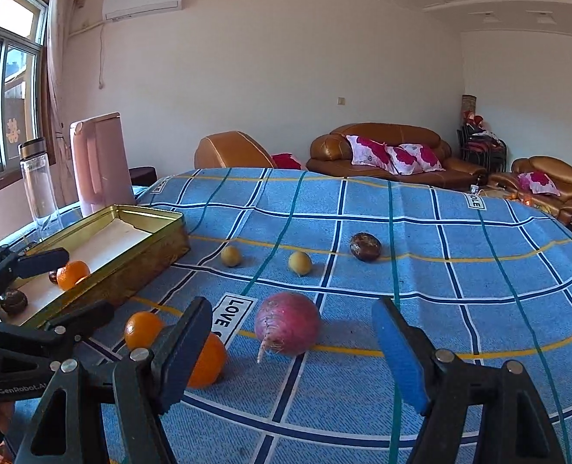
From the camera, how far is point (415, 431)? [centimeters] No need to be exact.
around 12 cm
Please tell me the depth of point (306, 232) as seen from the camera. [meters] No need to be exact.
around 0.39 m
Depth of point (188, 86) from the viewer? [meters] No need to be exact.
around 2.13 m
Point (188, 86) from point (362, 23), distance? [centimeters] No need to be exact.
around 218 cm
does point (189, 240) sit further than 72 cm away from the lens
no
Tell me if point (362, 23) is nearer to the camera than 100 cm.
no
